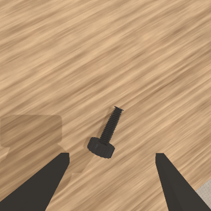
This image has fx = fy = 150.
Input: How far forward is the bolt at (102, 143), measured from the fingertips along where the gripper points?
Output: 9.5 centimeters.
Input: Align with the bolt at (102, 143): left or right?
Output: Left.
